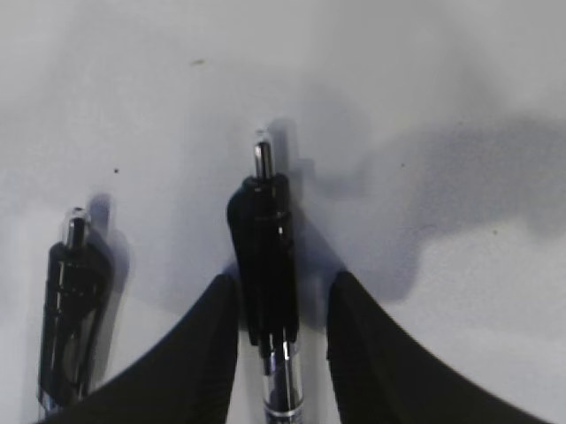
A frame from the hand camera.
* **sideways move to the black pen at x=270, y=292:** 0.3 centimeters to the left
